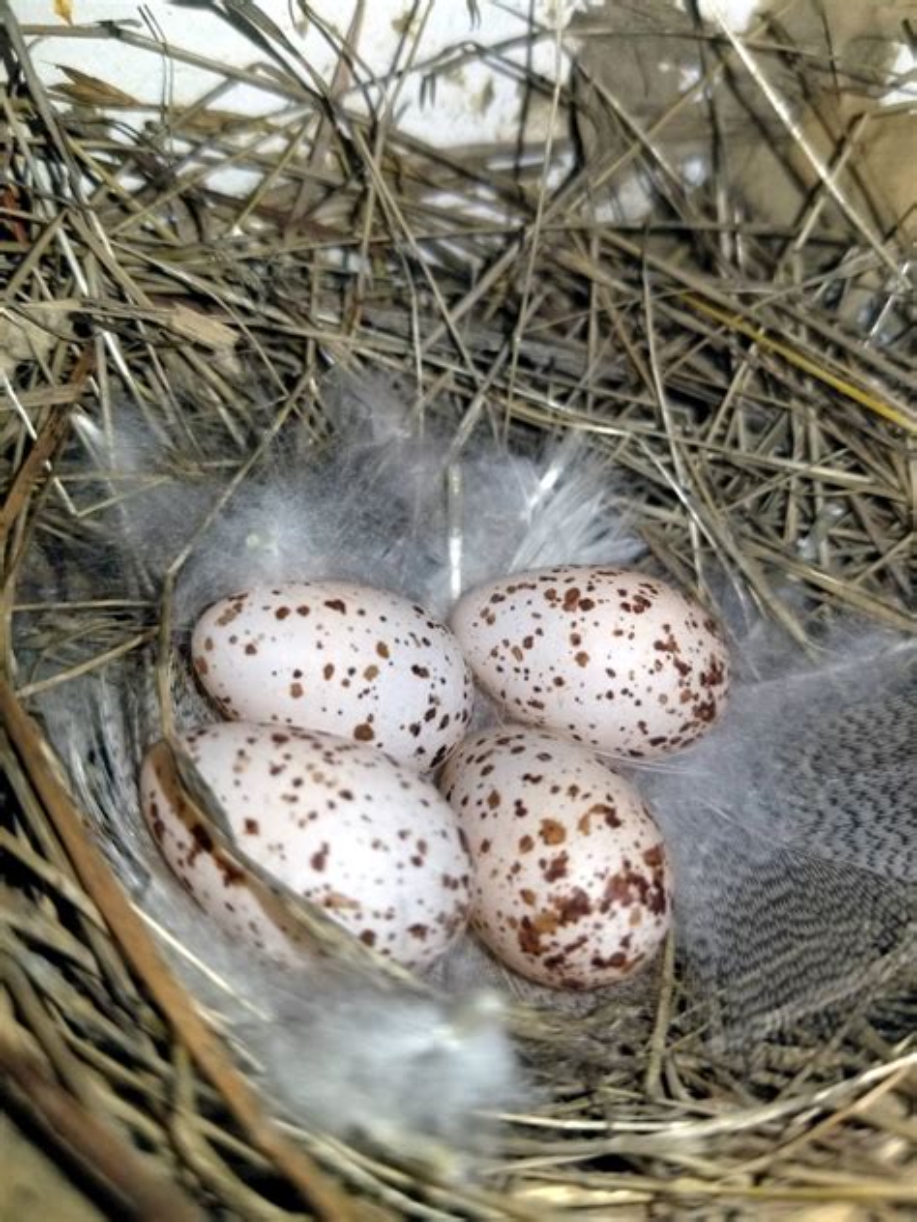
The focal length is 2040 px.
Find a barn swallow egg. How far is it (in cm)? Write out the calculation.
Location: (337, 668)
Endpoints: (194, 631), (471, 700)
Size in the image = √((471 − 194)² + (700 − 631)²) = 285 px
Real size ≈ 1.7 cm
Depth = focal length × real size / size in the image = 2040 × 1.7 / 285 = 12.2 cm
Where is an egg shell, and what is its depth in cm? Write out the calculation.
Location: (320, 838)
Endpoints: (142, 772), (467, 896)
Size in the image = √((467 − 142)² + (896 − 772)²) = 348 px
Real size ≈ 1.9 cm
Depth = focal length × real size / size in the image = 2040 × 1.9 / 348 = 11.1 cm
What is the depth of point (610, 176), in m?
0.143
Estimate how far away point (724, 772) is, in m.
0.132
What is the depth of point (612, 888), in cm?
11.8
